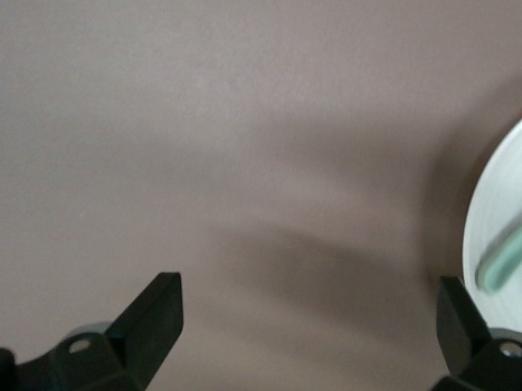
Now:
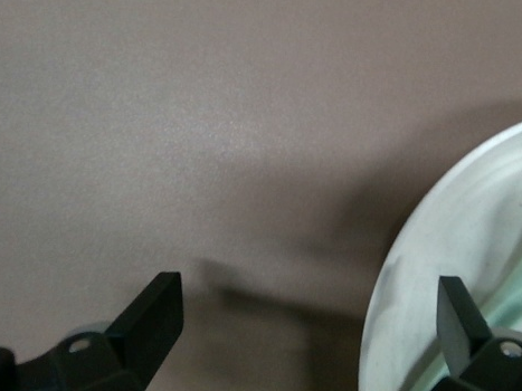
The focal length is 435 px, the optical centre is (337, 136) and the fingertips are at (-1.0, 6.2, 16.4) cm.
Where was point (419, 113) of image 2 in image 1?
[495, 71]
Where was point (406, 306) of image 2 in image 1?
[492, 201]
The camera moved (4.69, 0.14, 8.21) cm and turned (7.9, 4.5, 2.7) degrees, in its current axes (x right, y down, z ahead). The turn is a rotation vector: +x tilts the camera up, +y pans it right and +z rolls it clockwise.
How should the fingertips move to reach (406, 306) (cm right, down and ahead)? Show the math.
In image 1: (492, 201)
Lens distortion: small
Corrected for the turn = (492, 201) rotated by (-7.9, -4.5, -2.7) degrees = (463, 255)
Disparity in x = 463 − 406 = 57 px
Pixels from centre = 463 − 337 = 126 px
Depth = (focal length × move right − pixels from centre × move ahead) ÷ disparity = (435 × 4.69 − 126 × 8.21) ÷ 57 = (2040.15 − 1034.46) ÷ 57 = 1005.69 ÷ 57 = 17.6 cm
Right of the camera = (x − centre x) × depth ÷ focal length = (406 − 337) × 17.6 ÷ 435 = 2.8 cm
Down from the camera = (y − centre y) × depth ÷ focal length = (306 − 136) × 17.6 ÷ 435 = 6.9 cm
From the fingertips = (right, down, depth) − fingertips = (2.8, 6.9, 17.6) − (-1.0, 6.2, 16.4) = (3.8, 0.7, 1.2) cm
Between the fingers? maybe
